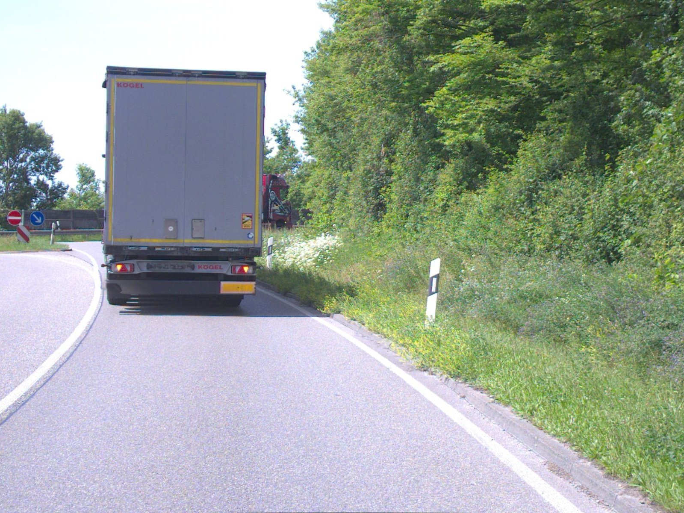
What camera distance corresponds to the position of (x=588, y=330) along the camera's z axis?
17373 millimetres

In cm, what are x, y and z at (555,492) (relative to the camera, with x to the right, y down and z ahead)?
(124, 136, 851)

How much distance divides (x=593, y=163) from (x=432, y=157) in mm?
13162

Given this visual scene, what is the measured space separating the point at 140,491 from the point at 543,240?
18.3m

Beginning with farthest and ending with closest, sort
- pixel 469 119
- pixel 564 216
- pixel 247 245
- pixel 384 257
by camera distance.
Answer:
pixel 384 257, pixel 469 119, pixel 564 216, pixel 247 245

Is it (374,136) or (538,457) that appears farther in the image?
(374,136)

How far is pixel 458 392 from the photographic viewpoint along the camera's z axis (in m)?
13.6

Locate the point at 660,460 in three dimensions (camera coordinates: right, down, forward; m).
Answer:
(1.83, 1.16, 8.42)

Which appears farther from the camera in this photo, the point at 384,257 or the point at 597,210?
the point at 384,257

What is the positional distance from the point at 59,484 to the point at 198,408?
3578 mm

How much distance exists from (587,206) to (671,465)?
16.1 metres

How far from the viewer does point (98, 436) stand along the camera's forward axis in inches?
414

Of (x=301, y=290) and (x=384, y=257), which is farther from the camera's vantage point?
(x=384, y=257)

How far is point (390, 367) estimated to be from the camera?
15.9 m

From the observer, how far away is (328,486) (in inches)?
338

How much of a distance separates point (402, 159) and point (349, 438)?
32556 millimetres

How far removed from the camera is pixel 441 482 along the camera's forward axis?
28.7 ft

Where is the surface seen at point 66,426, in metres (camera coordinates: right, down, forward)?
(-2.07, 1.27, 11.00)

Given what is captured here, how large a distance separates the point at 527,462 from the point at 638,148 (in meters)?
17.5

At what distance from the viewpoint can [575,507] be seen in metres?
8.06

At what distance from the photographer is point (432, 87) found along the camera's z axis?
122ft

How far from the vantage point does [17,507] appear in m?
8.00

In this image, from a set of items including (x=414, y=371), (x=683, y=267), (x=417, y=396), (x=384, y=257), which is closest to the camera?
(x=417, y=396)
